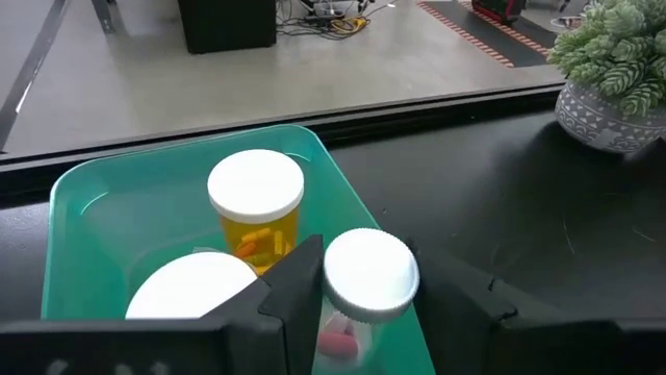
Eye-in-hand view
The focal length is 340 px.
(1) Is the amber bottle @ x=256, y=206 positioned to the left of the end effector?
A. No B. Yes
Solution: B. Yes
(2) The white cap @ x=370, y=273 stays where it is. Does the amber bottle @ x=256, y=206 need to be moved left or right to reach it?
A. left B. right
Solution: B. right
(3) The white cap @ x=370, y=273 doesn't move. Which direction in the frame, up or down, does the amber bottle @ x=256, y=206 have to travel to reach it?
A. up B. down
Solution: B. down
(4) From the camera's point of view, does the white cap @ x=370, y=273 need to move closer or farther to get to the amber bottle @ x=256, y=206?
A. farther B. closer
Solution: A. farther
